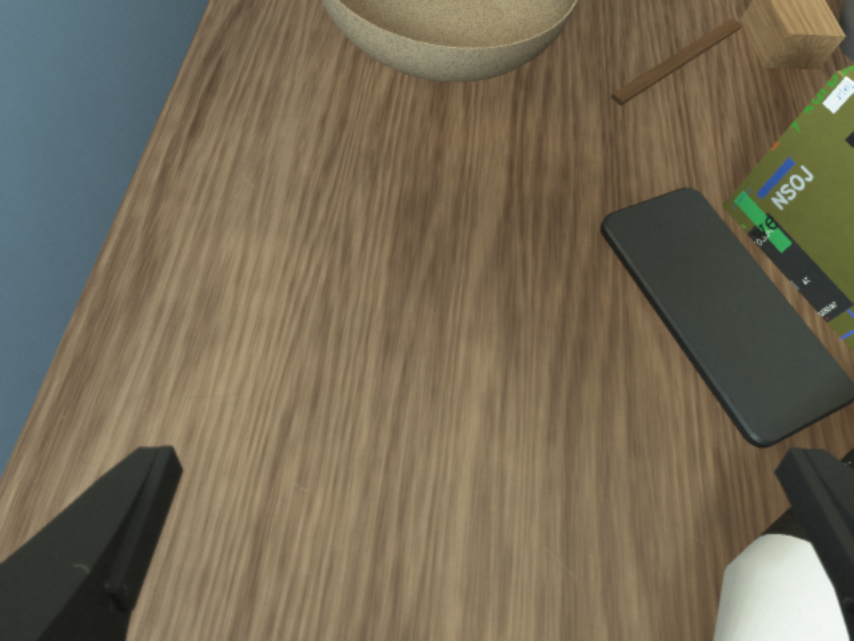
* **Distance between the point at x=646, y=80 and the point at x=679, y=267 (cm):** 15.0
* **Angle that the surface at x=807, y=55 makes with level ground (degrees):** 90
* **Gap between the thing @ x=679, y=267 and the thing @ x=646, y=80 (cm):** 7.4
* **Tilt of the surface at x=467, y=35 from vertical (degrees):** 90
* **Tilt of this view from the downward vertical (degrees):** 28
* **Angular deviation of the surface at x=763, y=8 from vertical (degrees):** 0
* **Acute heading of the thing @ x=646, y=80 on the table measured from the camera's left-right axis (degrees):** 41
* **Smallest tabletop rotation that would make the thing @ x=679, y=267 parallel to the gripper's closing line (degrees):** 64
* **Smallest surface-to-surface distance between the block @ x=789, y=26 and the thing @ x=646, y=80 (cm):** 0.5
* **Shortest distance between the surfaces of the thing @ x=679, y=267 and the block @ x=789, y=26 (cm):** 14.5
